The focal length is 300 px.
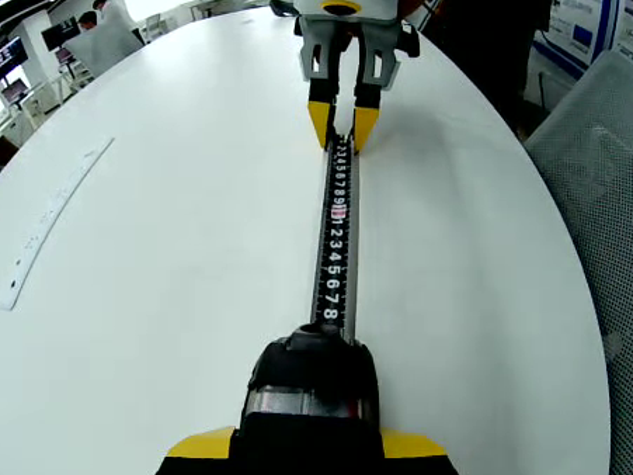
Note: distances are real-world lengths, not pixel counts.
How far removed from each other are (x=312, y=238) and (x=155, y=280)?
0.130 m

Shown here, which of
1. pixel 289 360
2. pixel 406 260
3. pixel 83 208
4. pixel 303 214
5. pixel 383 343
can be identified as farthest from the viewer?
pixel 83 208

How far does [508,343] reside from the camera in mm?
152

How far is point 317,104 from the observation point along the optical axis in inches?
10.36

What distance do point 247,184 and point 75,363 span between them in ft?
0.733

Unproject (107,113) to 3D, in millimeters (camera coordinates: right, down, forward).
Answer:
(-490, -319, 536)

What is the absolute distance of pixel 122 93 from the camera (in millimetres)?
616

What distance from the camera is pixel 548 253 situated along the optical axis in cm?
18.9

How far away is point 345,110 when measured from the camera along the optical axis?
1.103ft

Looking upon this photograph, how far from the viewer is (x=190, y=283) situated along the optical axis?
20.5cm

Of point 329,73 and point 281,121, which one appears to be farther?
point 281,121

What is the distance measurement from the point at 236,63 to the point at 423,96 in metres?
0.392

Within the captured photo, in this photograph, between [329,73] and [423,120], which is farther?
[423,120]

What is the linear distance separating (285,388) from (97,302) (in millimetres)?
220

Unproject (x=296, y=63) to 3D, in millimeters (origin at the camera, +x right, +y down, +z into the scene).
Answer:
(-36, -316, 471)

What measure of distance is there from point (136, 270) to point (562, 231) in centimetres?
37.7

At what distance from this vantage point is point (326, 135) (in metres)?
0.277

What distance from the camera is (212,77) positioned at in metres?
0.496

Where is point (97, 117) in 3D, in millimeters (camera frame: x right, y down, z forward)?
(-530, -321, 543)

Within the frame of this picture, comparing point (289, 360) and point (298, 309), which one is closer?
point (289, 360)

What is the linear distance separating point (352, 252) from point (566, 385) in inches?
7.12

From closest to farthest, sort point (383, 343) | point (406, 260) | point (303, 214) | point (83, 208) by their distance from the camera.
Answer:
point (383, 343) → point (406, 260) → point (303, 214) → point (83, 208)

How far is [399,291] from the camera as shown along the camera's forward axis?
0.184 metres
